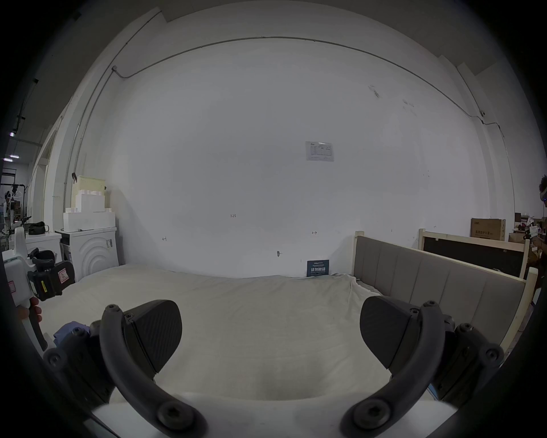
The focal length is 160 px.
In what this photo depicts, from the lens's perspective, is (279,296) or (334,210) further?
(334,210)

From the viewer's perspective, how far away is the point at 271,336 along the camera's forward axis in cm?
50.9

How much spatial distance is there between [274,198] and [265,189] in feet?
0.294

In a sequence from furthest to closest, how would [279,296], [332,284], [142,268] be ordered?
[142,268]
[332,284]
[279,296]

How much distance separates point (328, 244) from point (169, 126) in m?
1.777

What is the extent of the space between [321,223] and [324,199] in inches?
7.19

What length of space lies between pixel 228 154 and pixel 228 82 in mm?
807

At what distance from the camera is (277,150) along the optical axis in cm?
117.1

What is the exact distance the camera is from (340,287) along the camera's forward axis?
883mm

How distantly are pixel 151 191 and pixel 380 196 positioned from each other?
2016 mm

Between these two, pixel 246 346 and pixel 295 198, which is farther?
pixel 295 198

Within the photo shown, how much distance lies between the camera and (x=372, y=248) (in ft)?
2.820

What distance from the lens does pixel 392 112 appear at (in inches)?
45.19

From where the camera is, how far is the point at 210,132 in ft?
3.824

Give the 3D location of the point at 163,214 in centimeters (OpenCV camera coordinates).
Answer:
(-94.3, -4.7, 118.6)

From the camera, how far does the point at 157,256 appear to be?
119.2 cm

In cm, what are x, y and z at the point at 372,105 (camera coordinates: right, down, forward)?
(97.8, -113.0, 115.0)

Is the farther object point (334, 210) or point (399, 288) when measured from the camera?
point (334, 210)

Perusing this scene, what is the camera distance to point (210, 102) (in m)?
1.155

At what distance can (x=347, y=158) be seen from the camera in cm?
117.0

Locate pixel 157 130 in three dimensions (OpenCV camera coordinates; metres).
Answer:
(-1.148, -0.872, 1.164)

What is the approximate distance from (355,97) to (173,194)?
1.912m

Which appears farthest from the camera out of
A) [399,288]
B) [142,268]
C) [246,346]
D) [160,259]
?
[160,259]
